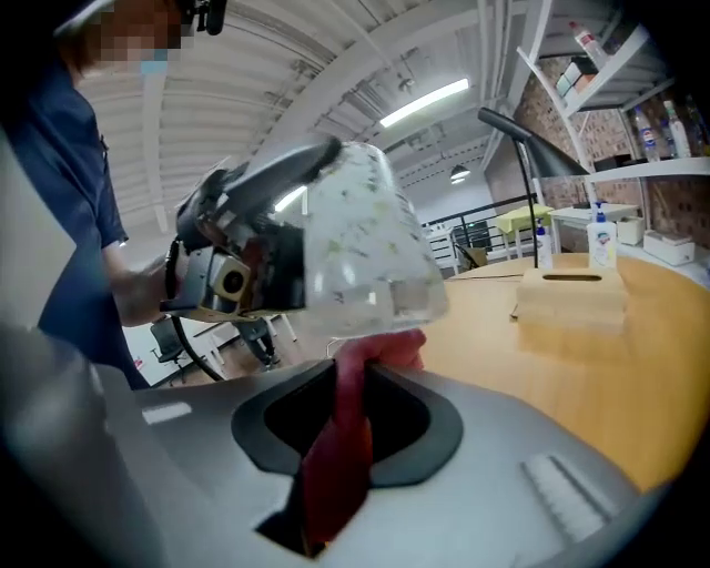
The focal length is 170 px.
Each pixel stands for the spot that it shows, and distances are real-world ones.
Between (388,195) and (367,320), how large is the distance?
2.82 inches

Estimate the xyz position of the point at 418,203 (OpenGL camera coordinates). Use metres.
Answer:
(1.941, 2.197, -4.494)

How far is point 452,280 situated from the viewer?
0.622 metres

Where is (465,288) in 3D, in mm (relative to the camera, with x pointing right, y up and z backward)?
(385, -37, -509)

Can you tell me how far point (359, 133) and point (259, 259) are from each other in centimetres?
342.2

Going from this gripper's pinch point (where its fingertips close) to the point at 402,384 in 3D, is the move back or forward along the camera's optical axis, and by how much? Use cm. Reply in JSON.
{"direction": "back", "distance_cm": 5.1}

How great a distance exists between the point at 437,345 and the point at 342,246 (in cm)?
34.8

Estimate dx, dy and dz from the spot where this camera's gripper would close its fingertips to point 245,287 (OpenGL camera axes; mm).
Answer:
(-91, 44, -32)

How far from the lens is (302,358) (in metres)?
1.847

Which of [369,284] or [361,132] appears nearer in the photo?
[369,284]

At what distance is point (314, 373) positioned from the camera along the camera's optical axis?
0.066 metres

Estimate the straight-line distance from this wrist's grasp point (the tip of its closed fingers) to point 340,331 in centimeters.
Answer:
2.8

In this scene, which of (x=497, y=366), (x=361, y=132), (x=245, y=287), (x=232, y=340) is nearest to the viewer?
(x=245, y=287)

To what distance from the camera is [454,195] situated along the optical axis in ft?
13.553

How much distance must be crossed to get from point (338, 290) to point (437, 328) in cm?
38.8

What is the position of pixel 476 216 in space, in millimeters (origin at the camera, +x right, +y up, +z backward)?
(2885, 1433, -3256)

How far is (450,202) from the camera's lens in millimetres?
4185

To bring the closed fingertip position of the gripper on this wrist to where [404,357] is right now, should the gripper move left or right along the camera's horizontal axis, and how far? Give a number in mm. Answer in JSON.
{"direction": "right", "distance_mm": 38}

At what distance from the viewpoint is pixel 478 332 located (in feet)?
1.002

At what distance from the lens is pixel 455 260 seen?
7.774 feet

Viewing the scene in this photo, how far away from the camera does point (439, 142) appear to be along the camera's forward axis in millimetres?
2856

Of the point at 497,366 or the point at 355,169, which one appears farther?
the point at 497,366

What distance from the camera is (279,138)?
1689mm

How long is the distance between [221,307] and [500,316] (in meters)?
0.500

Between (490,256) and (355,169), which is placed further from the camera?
(490,256)

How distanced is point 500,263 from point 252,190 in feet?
2.692

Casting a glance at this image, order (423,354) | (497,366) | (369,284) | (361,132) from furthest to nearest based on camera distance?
(361,132)
(423,354)
(497,366)
(369,284)
